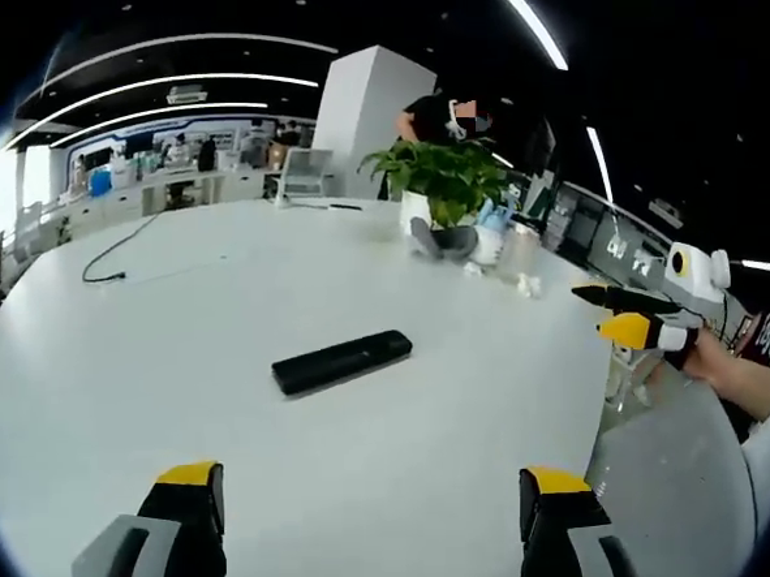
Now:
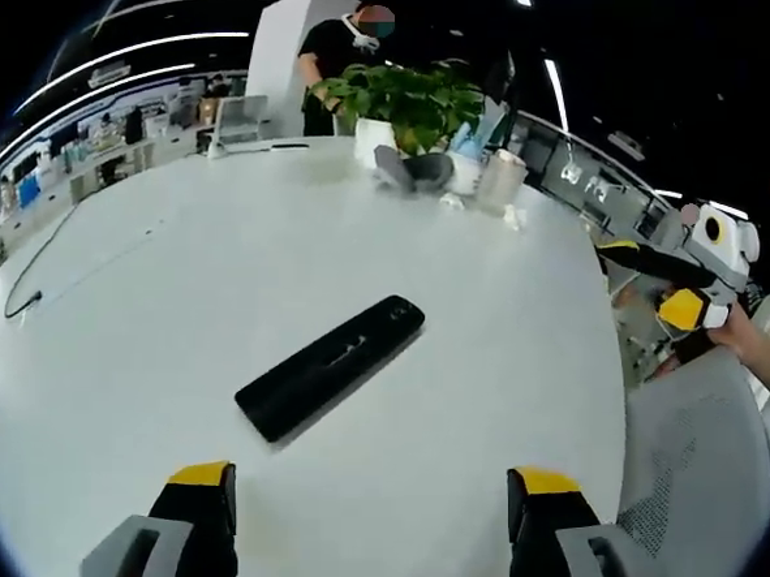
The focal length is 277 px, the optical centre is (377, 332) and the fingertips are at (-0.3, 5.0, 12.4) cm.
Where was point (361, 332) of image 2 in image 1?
[365, 349]
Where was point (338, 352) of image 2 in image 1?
[345, 355]
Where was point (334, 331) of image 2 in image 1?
[346, 343]
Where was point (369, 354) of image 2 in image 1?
[367, 361]
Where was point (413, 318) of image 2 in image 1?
[404, 346]
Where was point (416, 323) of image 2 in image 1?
[406, 350]
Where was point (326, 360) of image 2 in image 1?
[336, 357]
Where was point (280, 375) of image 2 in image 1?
[304, 359]
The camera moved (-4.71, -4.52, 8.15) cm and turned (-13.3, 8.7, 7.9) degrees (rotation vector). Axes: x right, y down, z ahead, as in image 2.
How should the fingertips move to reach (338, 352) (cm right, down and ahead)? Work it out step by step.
Same point in image 1: (345, 355)
Lens distortion: small
Without the rotation = (345, 355) rotated by (13.3, -8.7, -7.9) degrees = (300, 298)
Disparity in y = 298 - 352 = -54 px
Pixels from centre = 298 - 332 = -34 px
Depth = (focal length * move down - pixels from centre * move ahead) / disparity = (277 * (-4.52) - (-34) * 8.15) / (-54) = (-1252.04 - (-277.1)) / (-54) = -974.94 / (-54) = 18.1 cm
Right of the camera = (x - centre x) * depth / focal length = (338 - 377) * 18.1 / 277 = -2.5 cm
Down from the camera = (y - centre y) * depth / focal length = (352 - 332) * 18.1 / 277 = 1.3 cm
From the fingertips = (right, down, depth) - fingertips = (-2.5, 1.3, 18.1) - (-0.3, 5.0, 12.4) = (-2.2, -3.7, 5.7) cm
Would the fingertips close on that exact spot? no
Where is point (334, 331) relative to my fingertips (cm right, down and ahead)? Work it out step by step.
Same point in image 1: (346, 343)
Lens distortion: small
Without the rotation = (346, 343) rotated by (13.3, -8.7, -7.9) degrees = (299, 285)
Disparity in y = 285 - 331 = -46 px
Pixels from centre = 285 - 332 = -47 px
Depth = (focal length * move down - pixels from centre * move ahead) / disparity = (277 * (-4.52) - (-47) * 8.15) / (-46) = (-1252.04 - (-383.05)) / (-46) = -868.99 / (-46) = 18.9 cm
Right of the camera = (x - centre x) * depth / focal length = (334 - 377) * 18.9 / 277 = -2.9 cm
Down from the camera = (y - centre y) * depth / focal length = (331 - 332) * 18.9 / 277 = -0.1 cm
From the fingertips = (right, down, depth) - fingertips = (-2.9, -0.1, 18.9) - (-0.3, 5.0, 12.4) = (-2.6, -5.1, 6.5) cm
Would the fingertips close on that exact spot? no
